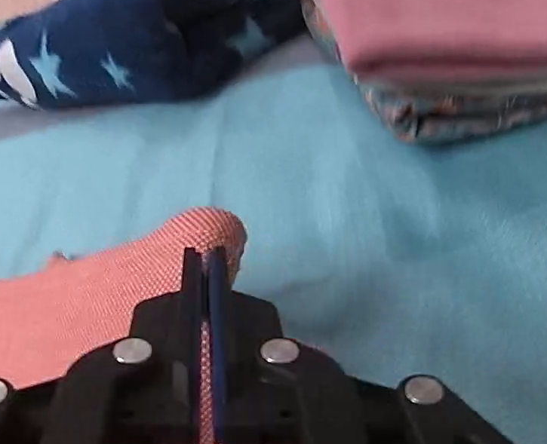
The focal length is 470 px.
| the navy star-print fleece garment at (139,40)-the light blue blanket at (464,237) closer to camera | The light blue blanket. |
